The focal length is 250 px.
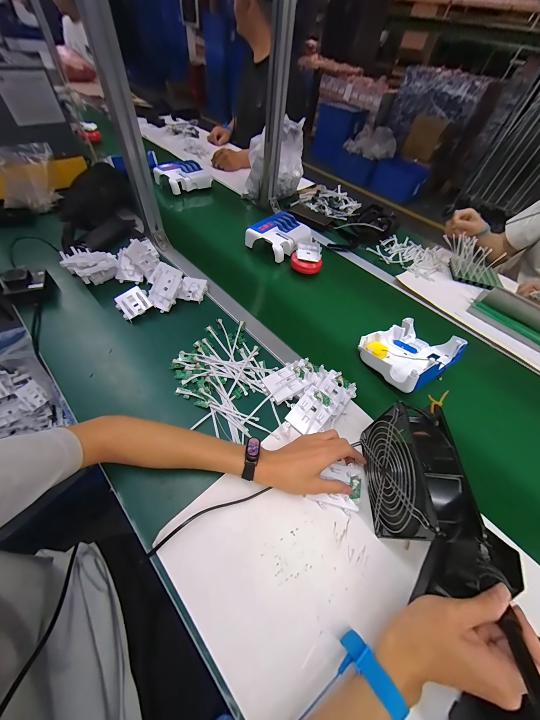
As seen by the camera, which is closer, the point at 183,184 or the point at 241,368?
the point at 241,368

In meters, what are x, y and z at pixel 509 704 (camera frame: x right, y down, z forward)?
(0.206, 0.296, 0.213)

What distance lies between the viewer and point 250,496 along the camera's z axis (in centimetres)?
36.8

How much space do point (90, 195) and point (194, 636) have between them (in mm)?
1030

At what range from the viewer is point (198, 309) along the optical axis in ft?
1.89

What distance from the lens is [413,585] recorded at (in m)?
0.33

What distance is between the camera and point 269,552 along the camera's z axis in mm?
336

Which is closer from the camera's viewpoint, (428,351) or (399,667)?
(399,667)

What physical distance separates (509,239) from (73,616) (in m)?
1.43

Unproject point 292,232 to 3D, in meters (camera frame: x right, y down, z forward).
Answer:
(0.067, -0.380, 0.738)

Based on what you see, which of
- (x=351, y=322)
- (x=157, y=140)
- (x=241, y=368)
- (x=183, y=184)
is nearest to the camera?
(x=241, y=368)

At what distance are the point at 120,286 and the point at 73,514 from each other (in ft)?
2.07

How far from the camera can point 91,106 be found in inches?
56.30

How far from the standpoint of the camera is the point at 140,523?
13.23 inches

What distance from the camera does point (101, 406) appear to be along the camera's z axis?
42.7 centimetres

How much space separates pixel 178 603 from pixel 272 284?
720mm

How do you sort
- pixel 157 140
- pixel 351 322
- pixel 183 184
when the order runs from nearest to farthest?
pixel 351 322 < pixel 183 184 < pixel 157 140

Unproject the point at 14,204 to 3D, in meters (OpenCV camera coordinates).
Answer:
(-0.713, -0.433, 0.693)

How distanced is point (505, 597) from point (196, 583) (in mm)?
336

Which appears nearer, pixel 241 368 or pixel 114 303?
pixel 241 368

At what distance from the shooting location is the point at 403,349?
0.55 m

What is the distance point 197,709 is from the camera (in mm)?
347

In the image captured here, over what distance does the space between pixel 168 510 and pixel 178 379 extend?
0.21m
